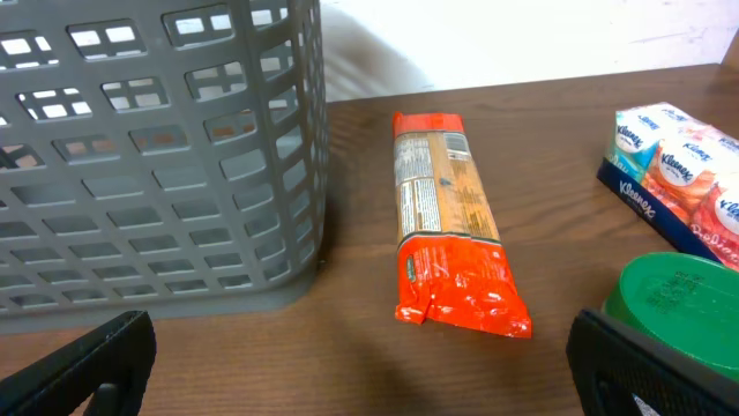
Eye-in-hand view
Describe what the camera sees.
A grey plastic basket with rectangular holes stands on the left of a brown wood-grain table against a white wall. An orange packet with a clear middle lies near the centre, and on the right are a Kleenex tissue multipack and a round item with a green top. Dark gripper fingers show at the two lower corners.
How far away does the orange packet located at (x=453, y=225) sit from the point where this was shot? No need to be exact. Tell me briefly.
Along the camera's viewing axis, the orange packet located at (x=453, y=225) is 304 mm out.
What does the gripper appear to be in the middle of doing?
Possibly getting ready to pick up an item
